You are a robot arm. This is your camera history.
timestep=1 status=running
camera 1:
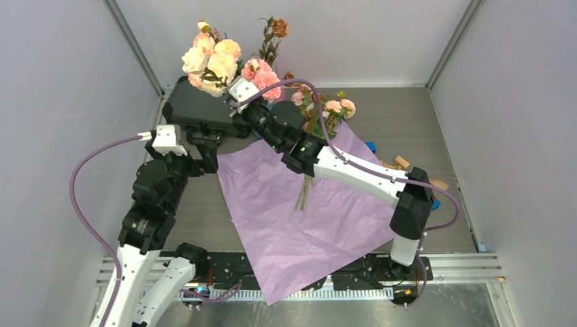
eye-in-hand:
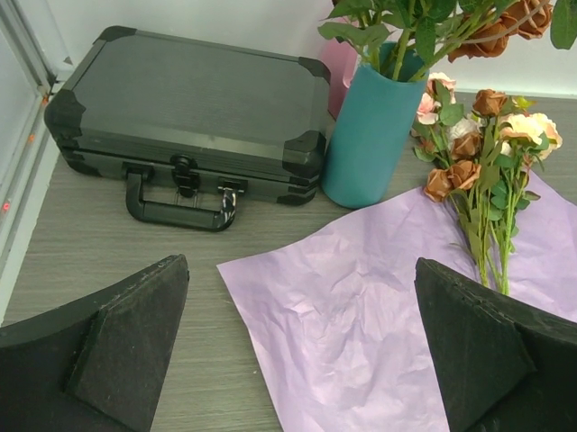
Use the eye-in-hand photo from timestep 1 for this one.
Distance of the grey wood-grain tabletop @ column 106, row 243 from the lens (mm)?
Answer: 490 mm
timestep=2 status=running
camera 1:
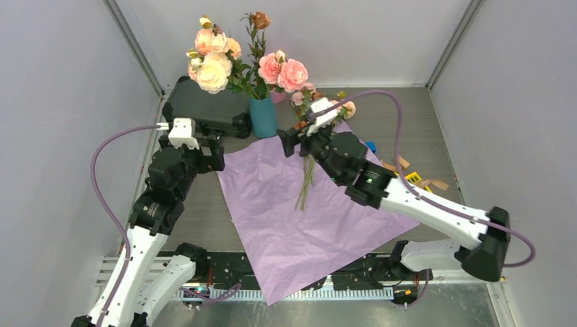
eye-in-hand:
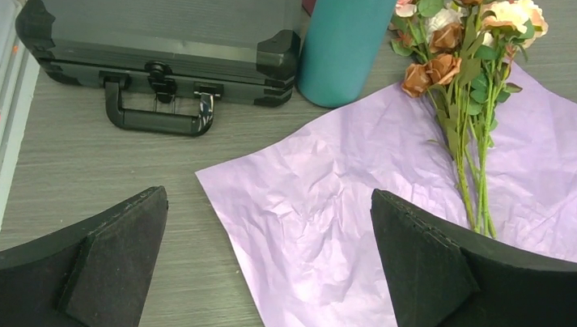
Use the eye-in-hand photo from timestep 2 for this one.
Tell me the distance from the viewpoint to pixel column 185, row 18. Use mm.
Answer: 408 mm
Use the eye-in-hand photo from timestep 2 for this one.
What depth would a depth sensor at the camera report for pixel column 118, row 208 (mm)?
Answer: 115 mm
